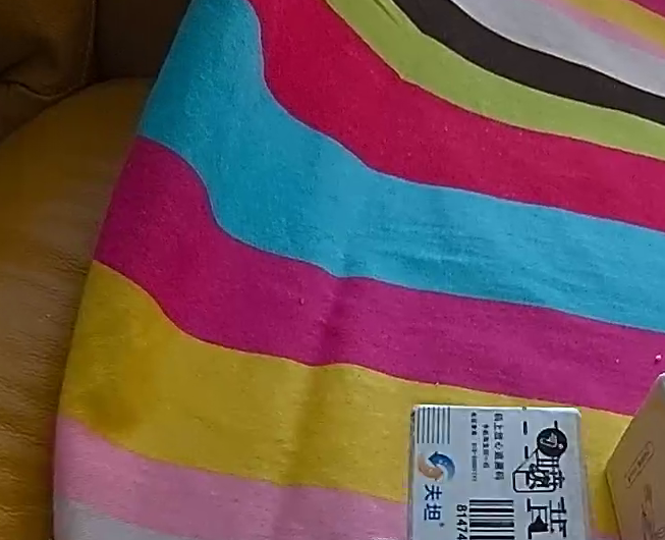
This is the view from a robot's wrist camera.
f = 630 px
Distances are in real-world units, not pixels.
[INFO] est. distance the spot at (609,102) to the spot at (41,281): 30.5 cm
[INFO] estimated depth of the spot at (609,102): 33.2 cm
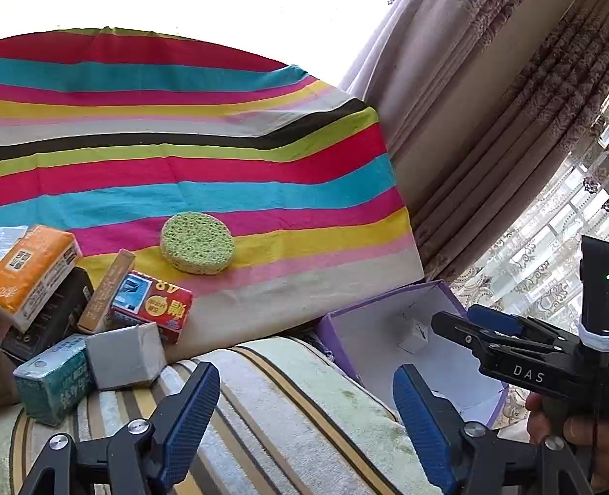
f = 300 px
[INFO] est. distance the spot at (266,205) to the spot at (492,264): 101.1 cm
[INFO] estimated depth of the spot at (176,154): 39.8 cm
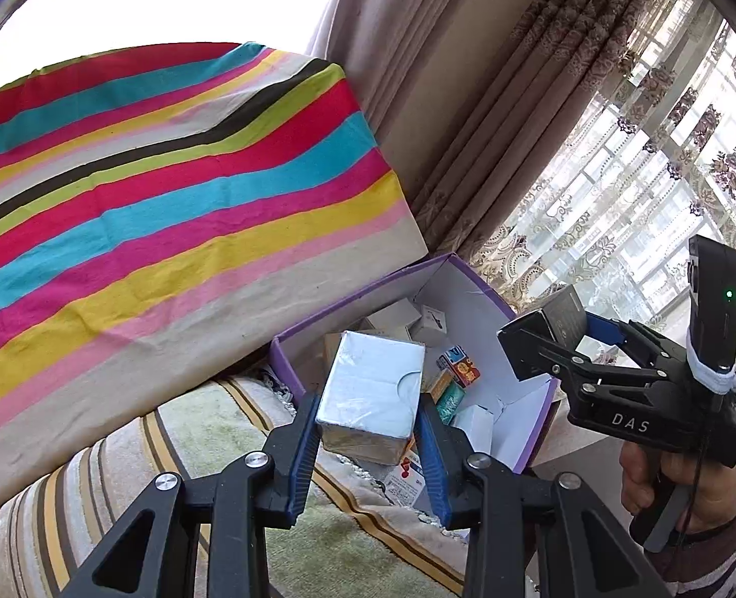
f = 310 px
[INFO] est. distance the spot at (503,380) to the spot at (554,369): 33.6 cm
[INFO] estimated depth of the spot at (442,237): 104.0 cm
